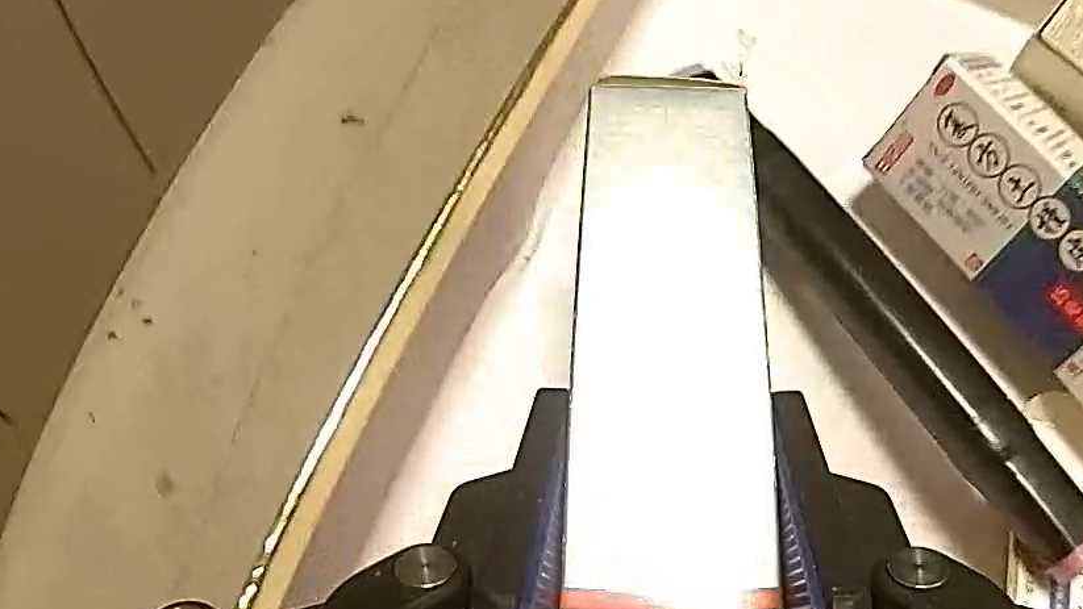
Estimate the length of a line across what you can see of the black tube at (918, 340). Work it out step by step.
Actual span: about 1.5 cm
Endpoints: (881, 372), (942, 320)
Span in the image = sqrt((942 - 881)^2 + (372 - 320)^2) = 80 px
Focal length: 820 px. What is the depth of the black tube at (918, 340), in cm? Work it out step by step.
Distance from the camera = focal length * actual span / span in the image = 820 * 1.5 / 80 = 15.4 cm
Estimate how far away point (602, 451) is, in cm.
10.1
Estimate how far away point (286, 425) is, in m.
0.826
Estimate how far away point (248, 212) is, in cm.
95.2
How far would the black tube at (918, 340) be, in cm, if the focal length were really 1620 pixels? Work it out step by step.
Distance from the camera = focal length * actual span / span in the image = 1620 * 1.5 / 80 = 30.4 cm
